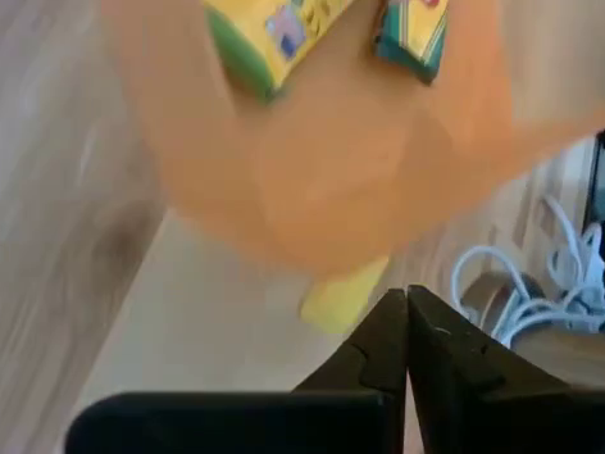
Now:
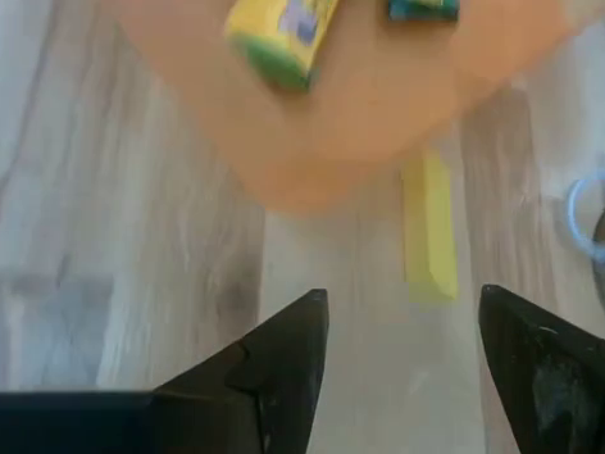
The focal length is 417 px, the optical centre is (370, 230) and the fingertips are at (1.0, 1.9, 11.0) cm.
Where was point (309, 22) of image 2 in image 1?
[296, 35]
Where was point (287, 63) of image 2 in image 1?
[256, 66]
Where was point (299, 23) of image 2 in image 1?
[285, 34]
